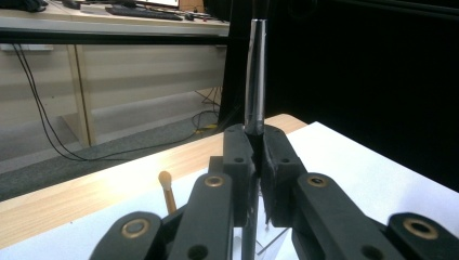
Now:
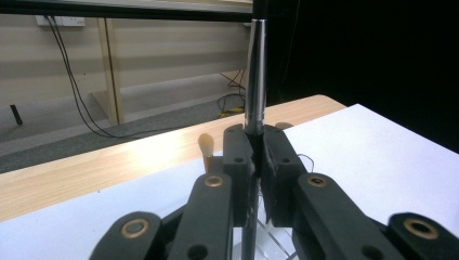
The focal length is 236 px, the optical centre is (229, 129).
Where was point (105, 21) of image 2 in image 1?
[74, 45]
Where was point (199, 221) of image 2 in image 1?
on the gripper
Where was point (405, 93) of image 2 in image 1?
[362, 107]
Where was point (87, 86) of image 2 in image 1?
[55, 109]
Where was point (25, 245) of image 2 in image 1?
out of view
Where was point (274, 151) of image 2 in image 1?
on the gripper
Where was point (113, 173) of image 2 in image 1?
[85, 203]
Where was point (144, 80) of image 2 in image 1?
[117, 101]
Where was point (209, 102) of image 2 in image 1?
[184, 120]
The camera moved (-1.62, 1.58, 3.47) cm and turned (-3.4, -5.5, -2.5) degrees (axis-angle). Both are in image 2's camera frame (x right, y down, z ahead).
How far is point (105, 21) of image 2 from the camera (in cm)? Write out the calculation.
Match in image 1: (74, 45)
Lens distortion: small
Without the rotation = (74, 45) rotated by (3.4, 5.5, 2.5) degrees = (105, 28)
Shift in y = 28 - 21 = 7 px, too small to triangulate
Estimated depth ~ 113.5 cm
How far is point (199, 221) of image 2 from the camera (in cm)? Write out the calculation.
Match in image 1: it moves with the camera, so can't triangulate
Estimated depth ~ 5.5 cm
